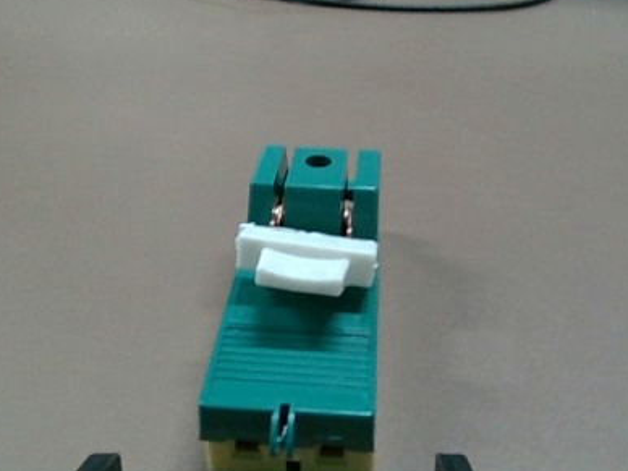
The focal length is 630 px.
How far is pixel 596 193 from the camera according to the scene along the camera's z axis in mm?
288

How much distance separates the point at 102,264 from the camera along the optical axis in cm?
24.4

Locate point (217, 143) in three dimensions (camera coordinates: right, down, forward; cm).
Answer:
(-5.0, -4.7, 32.9)

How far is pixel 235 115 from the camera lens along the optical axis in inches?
14.00

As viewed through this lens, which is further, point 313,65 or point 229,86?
point 313,65

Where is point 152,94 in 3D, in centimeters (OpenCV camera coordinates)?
(-9.6, -8.4, 38.1)

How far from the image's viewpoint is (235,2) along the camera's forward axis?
1.775 feet

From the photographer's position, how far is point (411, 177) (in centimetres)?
29.9

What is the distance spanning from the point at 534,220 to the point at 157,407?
0.174m

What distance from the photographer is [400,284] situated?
234 mm

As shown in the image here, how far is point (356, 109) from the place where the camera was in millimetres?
365

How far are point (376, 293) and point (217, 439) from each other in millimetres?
61

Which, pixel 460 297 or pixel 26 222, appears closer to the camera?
pixel 460 297

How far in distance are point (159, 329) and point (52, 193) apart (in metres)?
0.110

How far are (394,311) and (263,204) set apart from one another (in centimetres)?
6.1

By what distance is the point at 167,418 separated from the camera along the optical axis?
18.3cm

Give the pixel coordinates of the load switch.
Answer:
(293, 358)

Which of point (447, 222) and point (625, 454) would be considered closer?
point (625, 454)
